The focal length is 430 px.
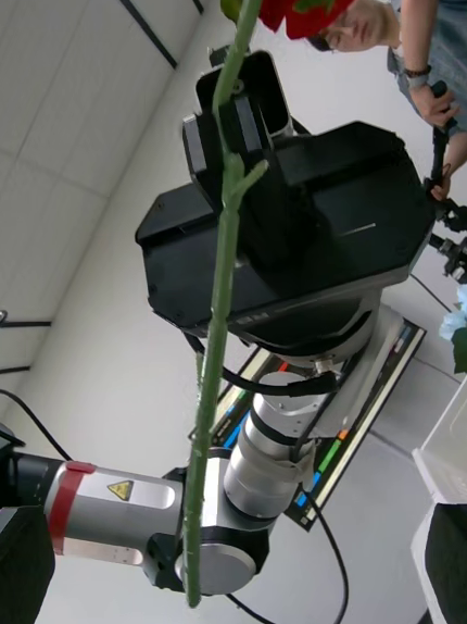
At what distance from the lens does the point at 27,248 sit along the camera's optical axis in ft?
7.613

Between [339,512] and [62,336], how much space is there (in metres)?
1.987

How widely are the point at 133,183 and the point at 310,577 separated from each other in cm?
251.7

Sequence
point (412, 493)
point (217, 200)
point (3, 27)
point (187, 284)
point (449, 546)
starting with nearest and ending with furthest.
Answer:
point (449, 546), point (217, 200), point (187, 284), point (3, 27), point (412, 493)

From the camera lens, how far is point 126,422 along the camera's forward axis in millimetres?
2629

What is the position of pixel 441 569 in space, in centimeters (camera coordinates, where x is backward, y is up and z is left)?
(-9.6, -5.8, -4.7)

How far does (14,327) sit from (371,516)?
2.295 meters

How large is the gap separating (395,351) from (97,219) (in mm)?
1944

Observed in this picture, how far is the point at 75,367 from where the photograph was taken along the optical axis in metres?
2.758

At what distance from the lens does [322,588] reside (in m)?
2.288

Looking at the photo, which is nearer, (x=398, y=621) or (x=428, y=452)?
(x=428, y=452)

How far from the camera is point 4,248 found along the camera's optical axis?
2181 millimetres

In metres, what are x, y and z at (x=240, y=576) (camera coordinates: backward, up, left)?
(-0.420, -0.260, -0.007)

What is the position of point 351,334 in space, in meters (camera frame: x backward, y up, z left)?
(-0.226, -0.012, -0.062)

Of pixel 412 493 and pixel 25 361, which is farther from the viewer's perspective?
pixel 25 361

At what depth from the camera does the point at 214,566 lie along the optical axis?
415 mm

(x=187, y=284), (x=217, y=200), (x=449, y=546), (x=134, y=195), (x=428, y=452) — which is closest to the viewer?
(x=449, y=546)

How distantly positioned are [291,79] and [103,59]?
103.3 centimetres

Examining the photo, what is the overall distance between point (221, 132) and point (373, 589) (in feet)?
8.788

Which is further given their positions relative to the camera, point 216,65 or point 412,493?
point 412,493

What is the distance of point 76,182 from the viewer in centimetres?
237.1

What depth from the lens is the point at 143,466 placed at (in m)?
2.582

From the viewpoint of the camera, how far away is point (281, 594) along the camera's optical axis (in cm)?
234.7
